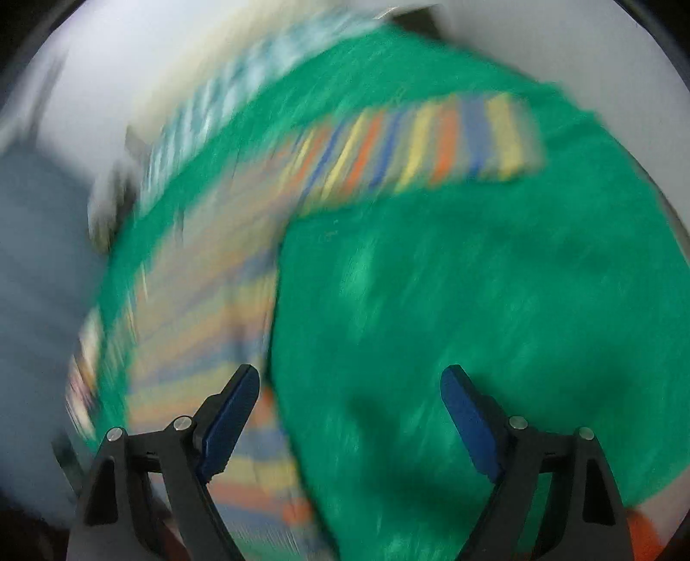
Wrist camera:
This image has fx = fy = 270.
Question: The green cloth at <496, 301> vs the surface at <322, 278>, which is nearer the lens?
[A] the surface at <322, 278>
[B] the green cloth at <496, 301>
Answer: B

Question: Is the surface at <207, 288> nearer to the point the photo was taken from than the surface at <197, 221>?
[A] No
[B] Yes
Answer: B

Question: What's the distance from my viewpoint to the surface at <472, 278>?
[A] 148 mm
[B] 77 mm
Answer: A

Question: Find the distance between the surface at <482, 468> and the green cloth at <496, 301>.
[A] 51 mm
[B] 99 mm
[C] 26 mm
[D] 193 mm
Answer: B

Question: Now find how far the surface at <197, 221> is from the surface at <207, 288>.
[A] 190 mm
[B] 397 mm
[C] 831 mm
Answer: A

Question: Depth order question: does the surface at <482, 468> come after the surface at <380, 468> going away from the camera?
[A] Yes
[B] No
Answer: B

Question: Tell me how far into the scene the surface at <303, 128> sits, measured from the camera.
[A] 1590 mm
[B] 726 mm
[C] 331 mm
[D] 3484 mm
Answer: C

